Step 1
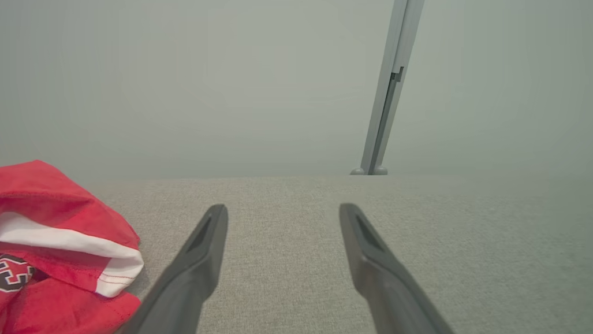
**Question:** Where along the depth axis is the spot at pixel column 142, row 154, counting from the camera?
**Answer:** Approx. 67.5 cm

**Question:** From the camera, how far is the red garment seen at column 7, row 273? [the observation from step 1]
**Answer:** Approx. 16.4 cm

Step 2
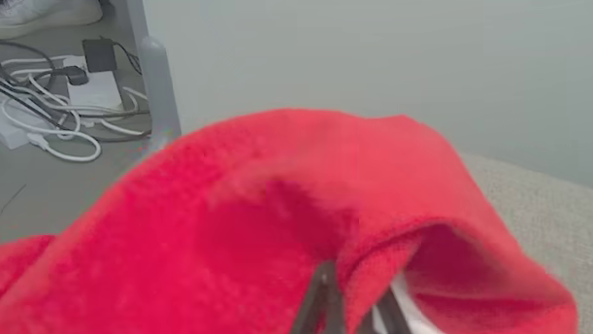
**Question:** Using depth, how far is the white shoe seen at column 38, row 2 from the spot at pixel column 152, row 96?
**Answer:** Approx. 71.9 cm

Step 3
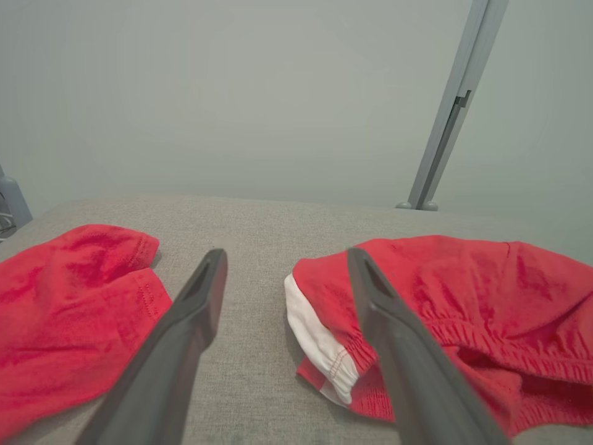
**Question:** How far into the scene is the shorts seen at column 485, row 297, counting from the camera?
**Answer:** Approx. 19.8 cm

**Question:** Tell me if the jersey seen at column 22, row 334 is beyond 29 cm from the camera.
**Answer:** No

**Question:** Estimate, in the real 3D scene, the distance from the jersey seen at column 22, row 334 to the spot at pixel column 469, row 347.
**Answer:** Approx. 26.7 cm

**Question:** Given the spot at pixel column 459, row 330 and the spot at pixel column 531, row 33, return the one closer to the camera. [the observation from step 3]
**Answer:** The spot at pixel column 459, row 330

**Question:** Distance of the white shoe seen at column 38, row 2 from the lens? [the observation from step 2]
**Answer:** Approx. 131.2 cm

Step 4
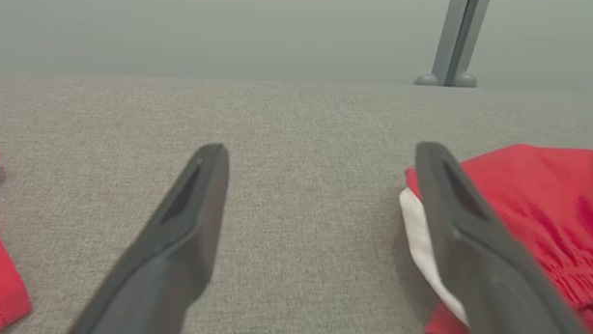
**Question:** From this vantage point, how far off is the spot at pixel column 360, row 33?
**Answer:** Approx. 70.0 cm

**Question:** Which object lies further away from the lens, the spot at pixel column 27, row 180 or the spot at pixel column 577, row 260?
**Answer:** The spot at pixel column 27, row 180

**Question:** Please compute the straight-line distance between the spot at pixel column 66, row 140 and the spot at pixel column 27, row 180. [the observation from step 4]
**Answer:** Approx. 4.5 cm

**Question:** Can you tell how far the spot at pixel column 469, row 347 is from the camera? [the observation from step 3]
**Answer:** Approx. 16.9 cm

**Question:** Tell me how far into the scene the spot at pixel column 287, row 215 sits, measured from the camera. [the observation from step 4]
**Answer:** Approx. 27.8 cm

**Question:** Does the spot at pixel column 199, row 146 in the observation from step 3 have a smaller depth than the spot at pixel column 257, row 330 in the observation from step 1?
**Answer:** No

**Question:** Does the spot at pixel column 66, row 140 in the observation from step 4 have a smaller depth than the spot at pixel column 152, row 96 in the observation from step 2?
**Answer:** Yes

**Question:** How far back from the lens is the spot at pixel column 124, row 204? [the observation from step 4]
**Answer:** Approx. 27.9 cm

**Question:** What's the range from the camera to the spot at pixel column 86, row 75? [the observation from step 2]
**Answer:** Approx. 111.4 cm

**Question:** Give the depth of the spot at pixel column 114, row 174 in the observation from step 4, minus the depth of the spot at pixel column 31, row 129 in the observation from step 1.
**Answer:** -30.6 cm

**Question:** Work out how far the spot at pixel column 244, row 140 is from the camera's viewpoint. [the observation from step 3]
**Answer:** Approx. 66.4 cm

